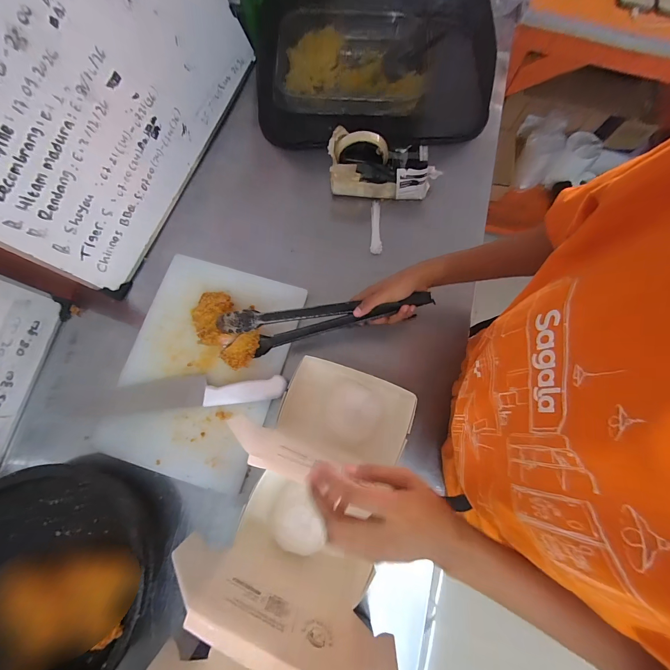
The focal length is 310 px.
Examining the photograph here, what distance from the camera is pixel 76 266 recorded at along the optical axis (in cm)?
47.9

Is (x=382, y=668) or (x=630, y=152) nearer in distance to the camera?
(x=382, y=668)

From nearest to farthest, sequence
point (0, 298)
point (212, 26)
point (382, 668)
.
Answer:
point (382, 668), point (0, 298), point (212, 26)

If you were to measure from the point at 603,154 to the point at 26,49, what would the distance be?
5.611 ft

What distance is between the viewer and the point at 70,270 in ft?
1.559

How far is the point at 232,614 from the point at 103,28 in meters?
0.807

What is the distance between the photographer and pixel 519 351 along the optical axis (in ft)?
0.838

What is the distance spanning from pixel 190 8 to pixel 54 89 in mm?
266

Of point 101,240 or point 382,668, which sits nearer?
point 382,668

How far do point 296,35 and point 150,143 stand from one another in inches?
11.46

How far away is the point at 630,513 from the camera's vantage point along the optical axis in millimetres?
171

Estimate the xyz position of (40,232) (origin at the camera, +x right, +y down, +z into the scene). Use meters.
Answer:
(-0.413, -0.143, 0.433)

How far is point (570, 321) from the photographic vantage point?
0.220 meters

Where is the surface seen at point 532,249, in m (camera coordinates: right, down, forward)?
(0.253, -0.110, 0.397)

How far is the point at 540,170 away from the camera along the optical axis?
4.217 ft

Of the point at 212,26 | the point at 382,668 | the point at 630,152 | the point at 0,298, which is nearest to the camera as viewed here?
the point at 382,668

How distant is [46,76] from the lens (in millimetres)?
396

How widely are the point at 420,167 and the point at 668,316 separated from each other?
1.475ft

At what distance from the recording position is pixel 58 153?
424 mm

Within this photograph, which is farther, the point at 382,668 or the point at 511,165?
the point at 511,165

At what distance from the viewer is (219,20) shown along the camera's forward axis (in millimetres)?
546

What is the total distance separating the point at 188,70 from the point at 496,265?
60.7cm

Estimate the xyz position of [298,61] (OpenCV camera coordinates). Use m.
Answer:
(-0.052, -0.387, 0.438)
